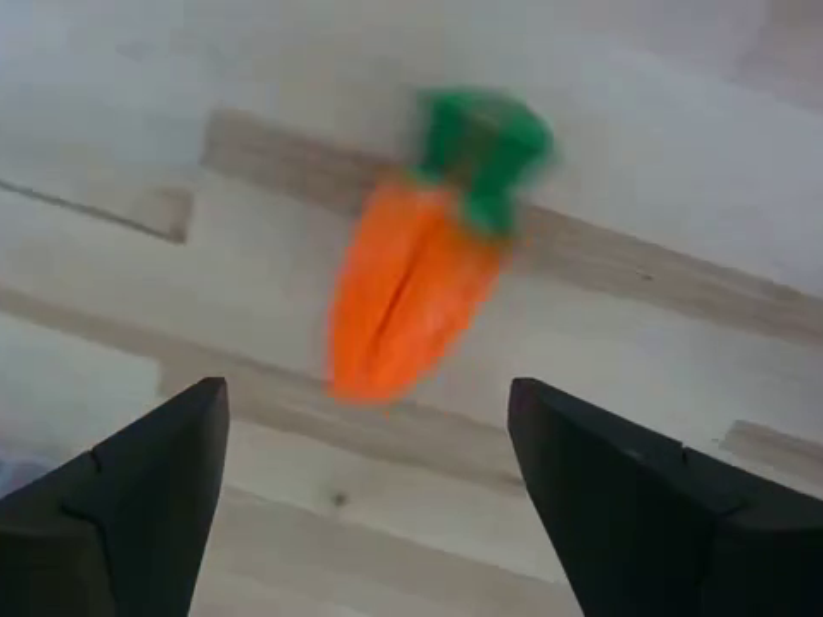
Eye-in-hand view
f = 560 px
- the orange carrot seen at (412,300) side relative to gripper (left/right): right
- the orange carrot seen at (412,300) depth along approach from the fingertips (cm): 4.9
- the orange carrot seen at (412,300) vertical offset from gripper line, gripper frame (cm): up 0.4
